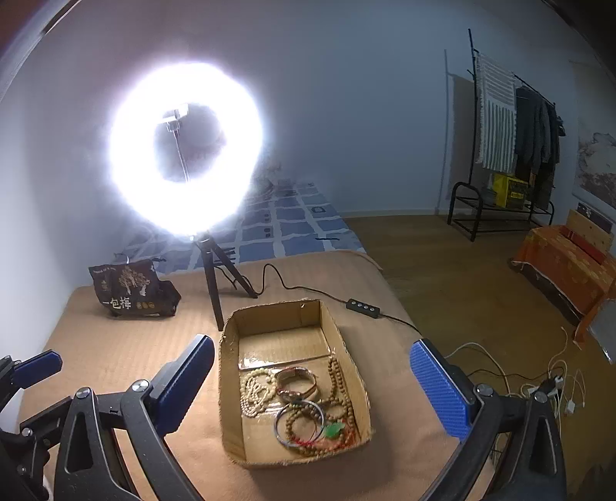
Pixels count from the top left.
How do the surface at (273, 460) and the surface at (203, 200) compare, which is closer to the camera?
The surface at (273, 460)
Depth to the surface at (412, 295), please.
102.6 centimeters
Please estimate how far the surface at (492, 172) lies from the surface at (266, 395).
226.9 centimeters
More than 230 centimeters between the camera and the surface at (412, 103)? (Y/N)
N
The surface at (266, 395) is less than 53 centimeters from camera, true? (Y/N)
Y
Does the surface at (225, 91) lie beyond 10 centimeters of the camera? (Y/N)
Y
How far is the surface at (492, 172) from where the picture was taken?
148.5 centimeters
